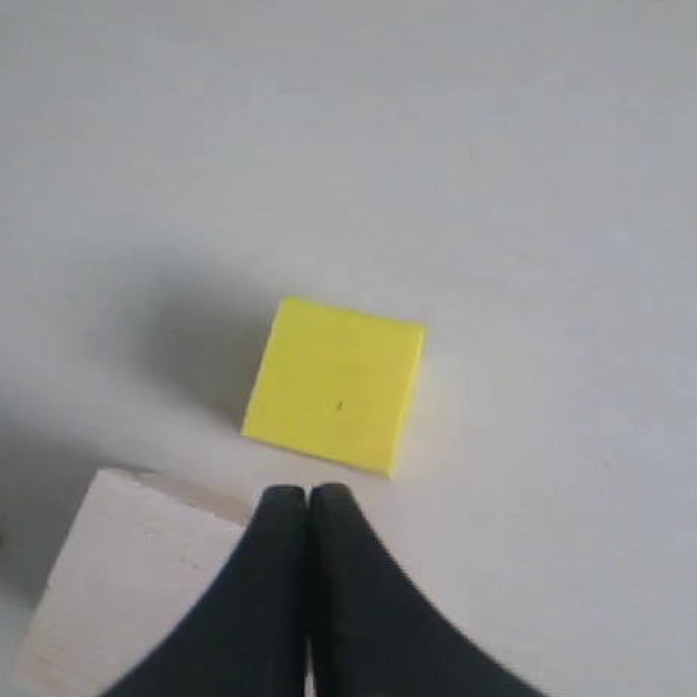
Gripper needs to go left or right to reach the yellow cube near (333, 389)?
right
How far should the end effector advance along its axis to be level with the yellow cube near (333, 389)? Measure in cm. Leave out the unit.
16.3
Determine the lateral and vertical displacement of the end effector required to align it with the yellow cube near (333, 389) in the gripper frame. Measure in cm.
right 1.4 / down 4.8
